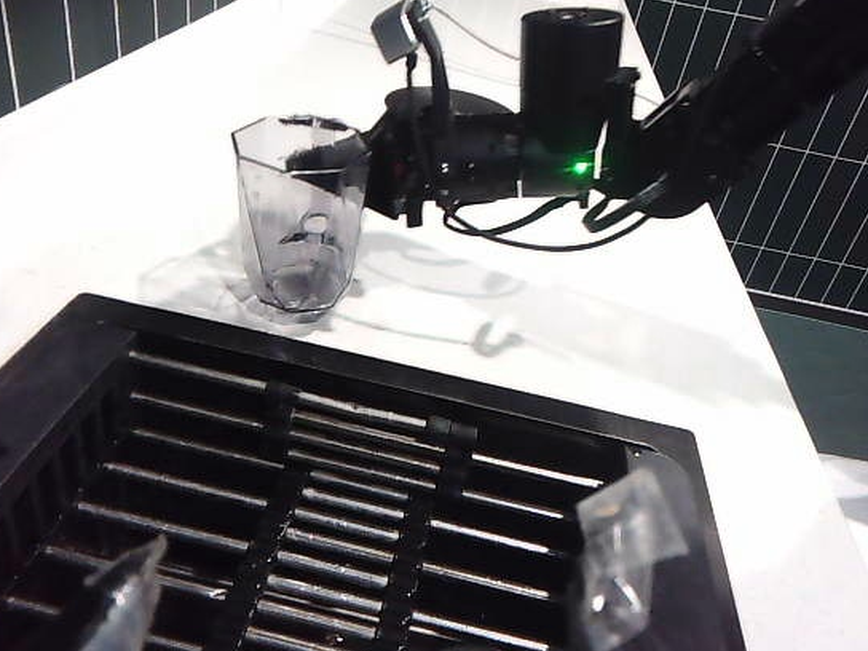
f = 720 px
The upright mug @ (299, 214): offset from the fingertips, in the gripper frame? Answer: left 2.6 inches / down 3.3 inches / forward 12.8 inches
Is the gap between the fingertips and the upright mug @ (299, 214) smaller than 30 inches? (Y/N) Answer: Y
